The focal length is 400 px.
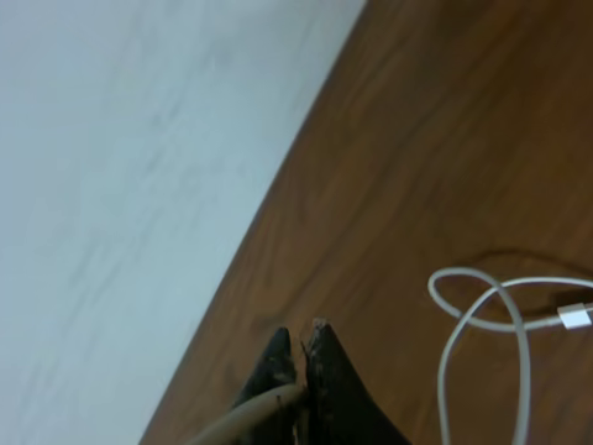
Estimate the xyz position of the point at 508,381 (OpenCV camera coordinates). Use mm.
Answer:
(136, 102, 258)

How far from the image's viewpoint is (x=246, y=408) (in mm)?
62

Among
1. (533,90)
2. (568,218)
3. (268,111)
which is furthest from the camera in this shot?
(268,111)

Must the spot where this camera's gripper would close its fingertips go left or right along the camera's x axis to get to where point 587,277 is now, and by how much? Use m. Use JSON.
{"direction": "right", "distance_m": 0.175}

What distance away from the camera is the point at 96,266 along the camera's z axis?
343 mm

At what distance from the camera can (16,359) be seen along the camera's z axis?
338mm

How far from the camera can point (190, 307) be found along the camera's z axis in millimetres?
440

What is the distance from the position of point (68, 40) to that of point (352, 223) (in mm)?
247

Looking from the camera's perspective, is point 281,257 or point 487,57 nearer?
point 487,57

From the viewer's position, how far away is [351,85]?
1.219 feet

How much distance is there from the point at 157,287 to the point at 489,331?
11.70 inches

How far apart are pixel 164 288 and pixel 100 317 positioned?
64 mm

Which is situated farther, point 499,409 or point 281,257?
point 281,257

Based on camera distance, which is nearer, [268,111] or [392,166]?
[392,166]

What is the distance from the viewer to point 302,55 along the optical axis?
0.367 meters

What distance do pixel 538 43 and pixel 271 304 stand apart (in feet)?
0.996

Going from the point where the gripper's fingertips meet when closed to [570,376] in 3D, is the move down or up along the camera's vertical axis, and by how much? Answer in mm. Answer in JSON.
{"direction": "down", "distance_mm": 57}

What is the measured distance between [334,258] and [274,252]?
7.1cm

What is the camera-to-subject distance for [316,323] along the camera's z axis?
35.7 cm

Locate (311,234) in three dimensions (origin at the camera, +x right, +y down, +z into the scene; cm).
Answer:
(1.4, 1.1, 37.5)

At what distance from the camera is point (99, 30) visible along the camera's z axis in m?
0.258

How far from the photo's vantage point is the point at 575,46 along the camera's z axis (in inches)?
10.28

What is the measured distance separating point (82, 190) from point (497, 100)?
315 mm

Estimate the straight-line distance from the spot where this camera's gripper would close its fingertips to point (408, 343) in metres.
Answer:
0.232

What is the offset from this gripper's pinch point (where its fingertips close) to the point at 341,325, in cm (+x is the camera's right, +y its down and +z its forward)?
(4.0, 5.3, 24.7)

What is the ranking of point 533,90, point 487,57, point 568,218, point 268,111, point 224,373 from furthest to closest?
point 224,373
point 268,111
point 487,57
point 533,90
point 568,218

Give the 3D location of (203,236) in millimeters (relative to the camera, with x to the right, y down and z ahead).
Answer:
(-94, 14, 403)
